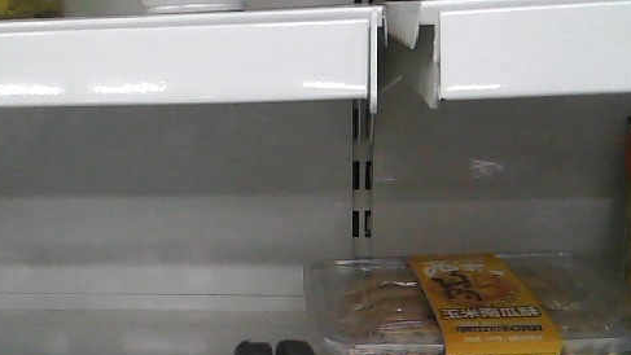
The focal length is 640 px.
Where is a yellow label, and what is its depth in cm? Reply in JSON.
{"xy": [503, 342], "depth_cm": 41.1}
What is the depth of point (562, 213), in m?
0.595
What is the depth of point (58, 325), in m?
0.668
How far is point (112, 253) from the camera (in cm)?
67.0
